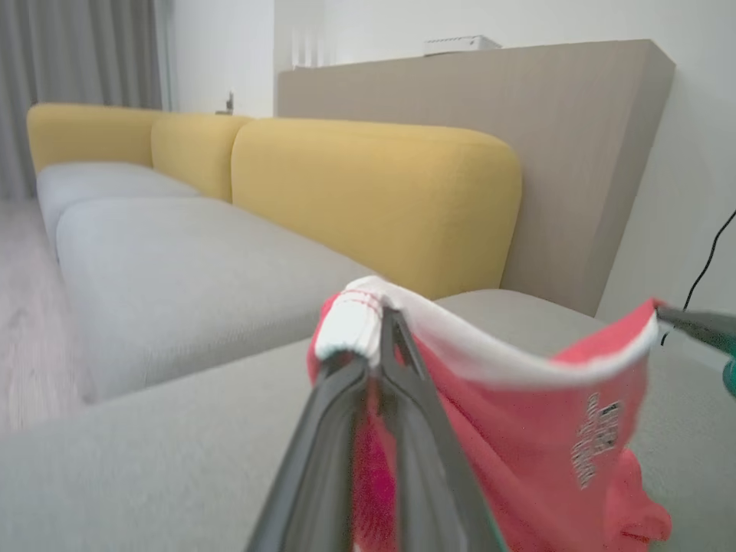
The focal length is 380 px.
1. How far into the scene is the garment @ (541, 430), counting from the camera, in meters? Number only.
0.14
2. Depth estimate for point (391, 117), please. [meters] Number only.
1.30
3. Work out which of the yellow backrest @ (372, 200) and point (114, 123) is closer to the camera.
yellow backrest @ (372, 200)
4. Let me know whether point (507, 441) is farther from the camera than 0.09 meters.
yes
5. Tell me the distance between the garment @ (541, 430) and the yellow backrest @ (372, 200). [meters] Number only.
0.85
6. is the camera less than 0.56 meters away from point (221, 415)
yes
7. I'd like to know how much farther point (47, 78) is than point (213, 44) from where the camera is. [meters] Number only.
0.43
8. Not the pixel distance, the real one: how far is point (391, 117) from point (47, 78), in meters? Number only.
2.92
